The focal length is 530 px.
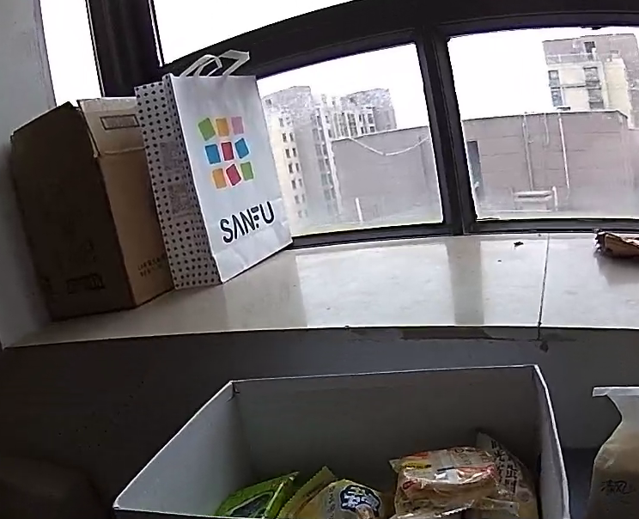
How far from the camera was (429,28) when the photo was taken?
3.218 ft

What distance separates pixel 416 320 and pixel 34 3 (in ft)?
3.630

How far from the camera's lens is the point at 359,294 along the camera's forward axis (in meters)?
0.695

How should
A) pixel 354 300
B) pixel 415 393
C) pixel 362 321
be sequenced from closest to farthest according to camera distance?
pixel 415 393, pixel 362 321, pixel 354 300

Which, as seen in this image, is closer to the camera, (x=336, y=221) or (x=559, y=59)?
(x=559, y=59)

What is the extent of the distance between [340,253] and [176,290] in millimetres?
321

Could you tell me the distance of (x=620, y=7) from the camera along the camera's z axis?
806 mm

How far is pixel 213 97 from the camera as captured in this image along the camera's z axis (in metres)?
1.005

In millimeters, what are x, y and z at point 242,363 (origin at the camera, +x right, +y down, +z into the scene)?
(-94, 126, 633)

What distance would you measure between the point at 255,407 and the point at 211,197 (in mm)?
559

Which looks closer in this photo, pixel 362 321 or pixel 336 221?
pixel 362 321

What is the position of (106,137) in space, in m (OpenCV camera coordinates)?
(-0.370, -0.236, 0.876)

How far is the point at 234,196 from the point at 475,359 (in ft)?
2.157

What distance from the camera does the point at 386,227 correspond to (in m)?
1.144

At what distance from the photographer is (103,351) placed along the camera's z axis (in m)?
0.741

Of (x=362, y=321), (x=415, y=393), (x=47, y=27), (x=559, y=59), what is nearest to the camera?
(x=415, y=393)

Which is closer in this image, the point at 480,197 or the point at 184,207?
the point at 184,207

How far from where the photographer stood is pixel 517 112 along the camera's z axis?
97.6 cm

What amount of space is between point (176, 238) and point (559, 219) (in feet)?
2.415

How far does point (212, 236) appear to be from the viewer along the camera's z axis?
946 millimetres

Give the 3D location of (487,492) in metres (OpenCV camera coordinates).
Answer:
(0.117, 0.155, 0.323)

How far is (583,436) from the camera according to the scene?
47.2cm

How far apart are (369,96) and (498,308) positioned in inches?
26.98
